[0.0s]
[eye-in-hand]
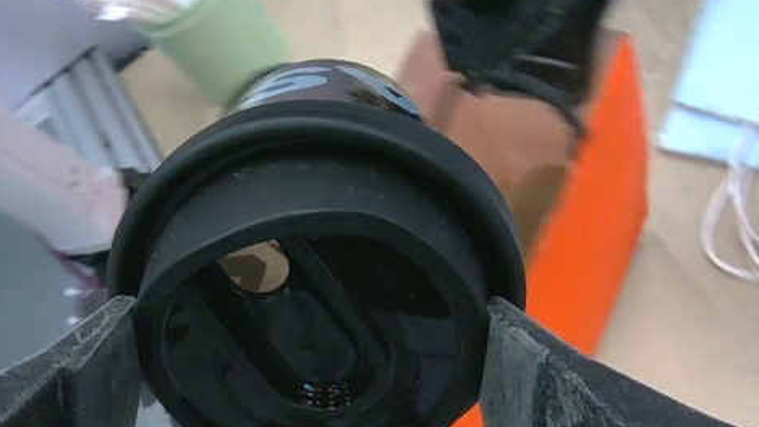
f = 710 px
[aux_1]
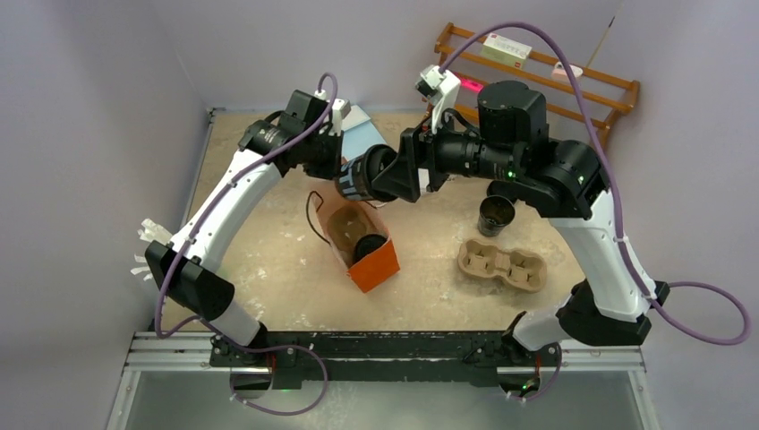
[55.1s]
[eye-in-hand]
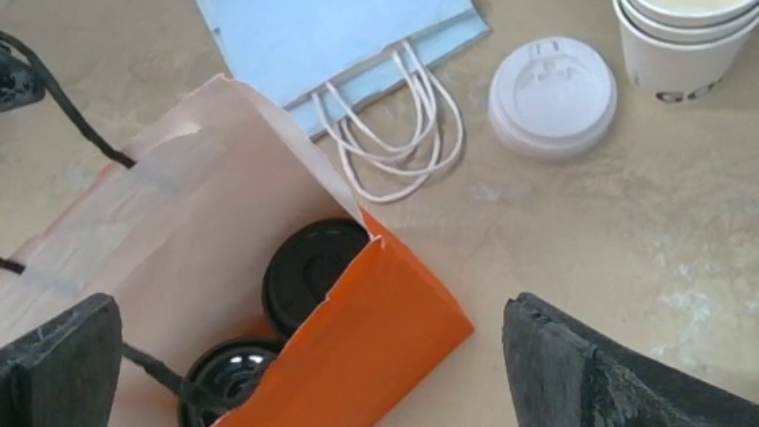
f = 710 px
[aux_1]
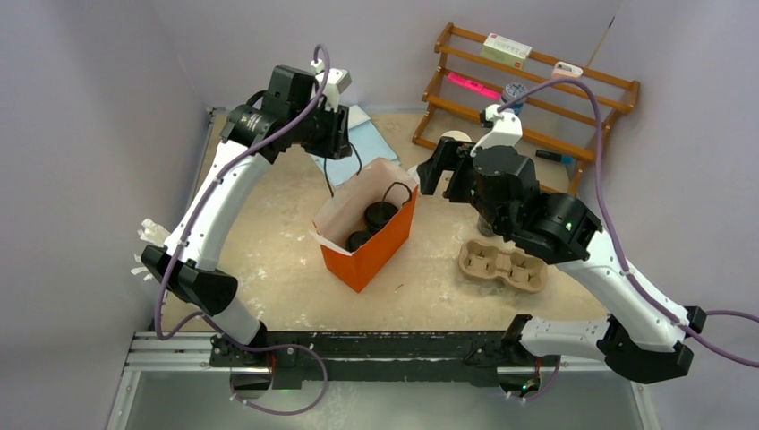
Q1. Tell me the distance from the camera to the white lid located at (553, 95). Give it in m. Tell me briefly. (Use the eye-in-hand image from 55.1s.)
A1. That's 0.50 meters.

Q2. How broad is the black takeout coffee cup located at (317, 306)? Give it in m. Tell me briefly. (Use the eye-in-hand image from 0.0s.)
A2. About 0.08 meters, judging by the image.

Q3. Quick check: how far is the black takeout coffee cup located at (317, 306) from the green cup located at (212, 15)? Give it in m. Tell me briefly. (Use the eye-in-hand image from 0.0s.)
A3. The distance is about 0.53 meters.

